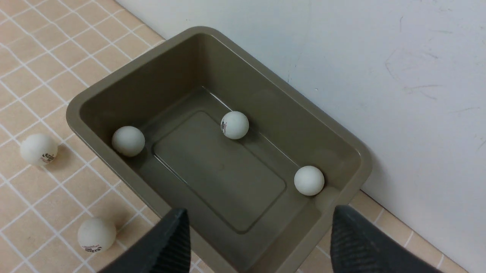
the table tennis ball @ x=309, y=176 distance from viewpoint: 451mm
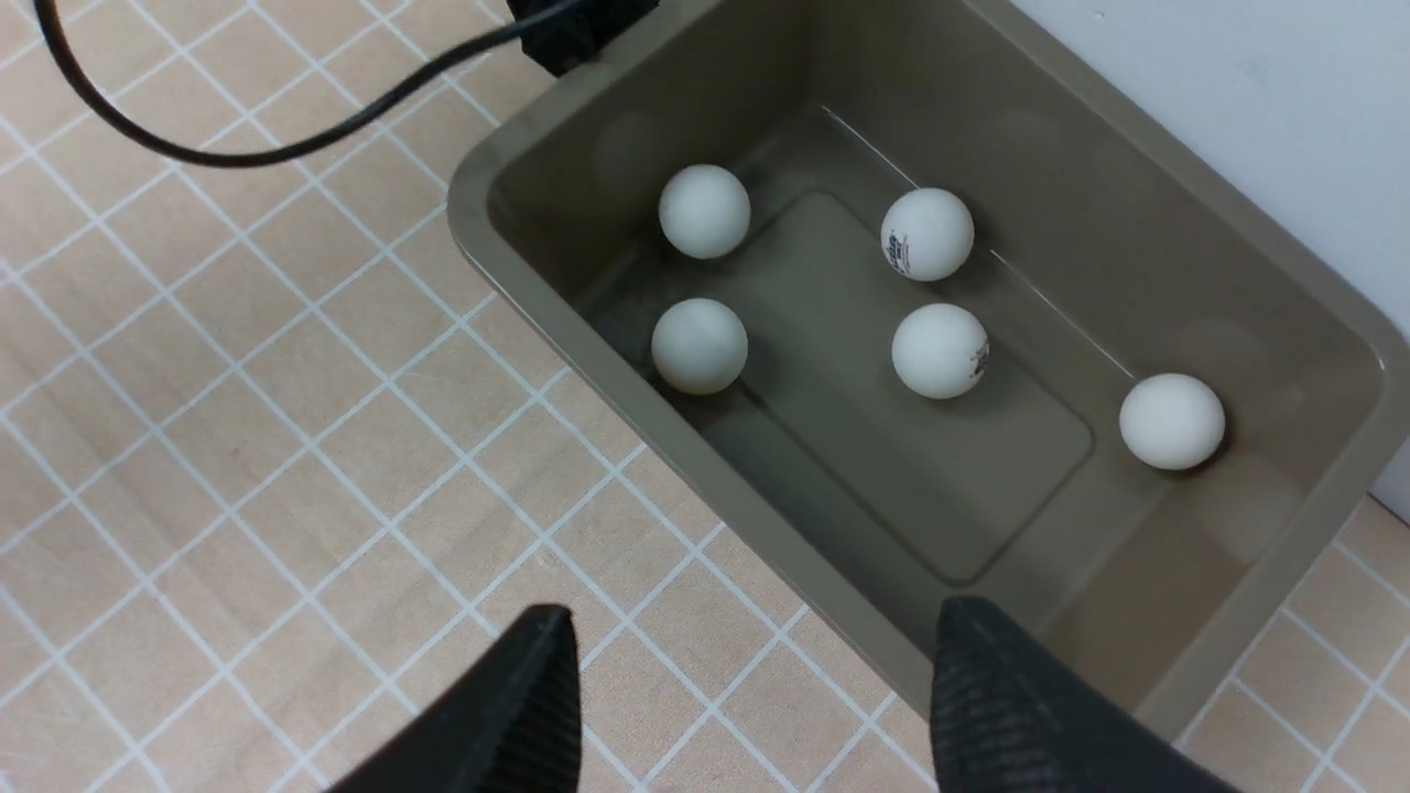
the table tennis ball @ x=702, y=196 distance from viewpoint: 428mm
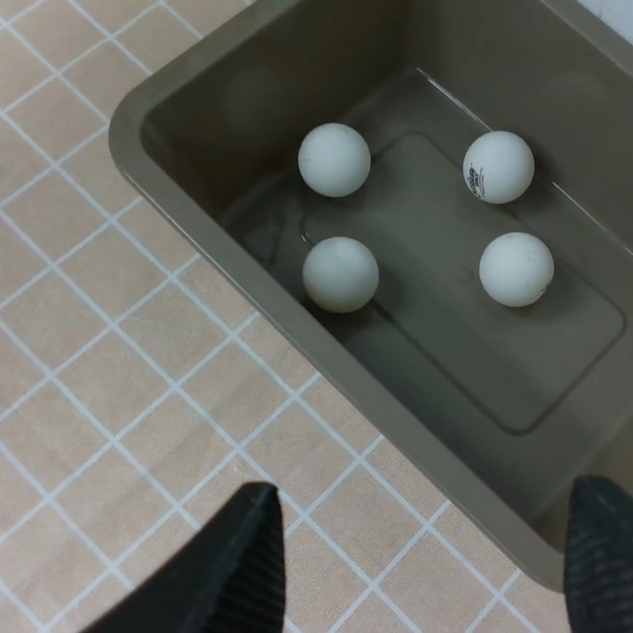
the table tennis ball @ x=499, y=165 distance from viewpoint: 443mm
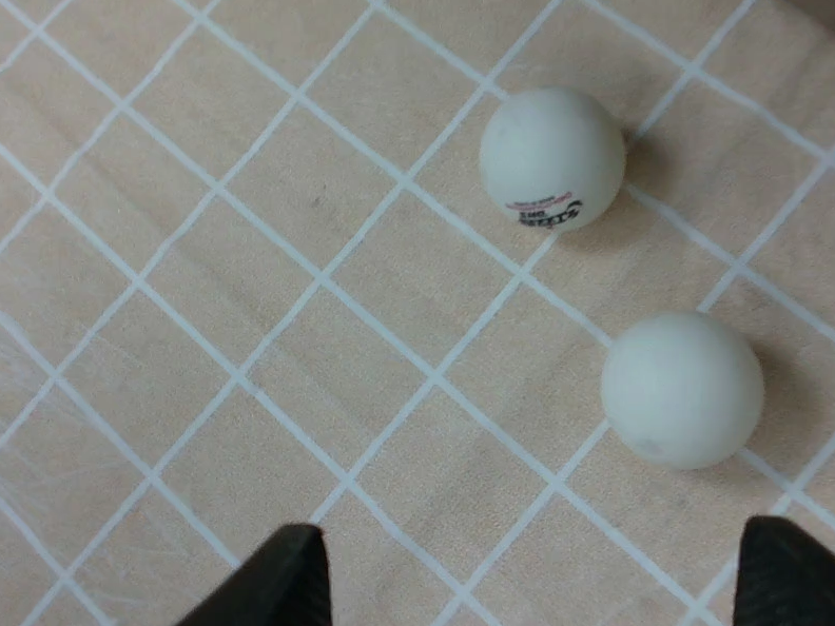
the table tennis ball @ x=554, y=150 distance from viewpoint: 245mm
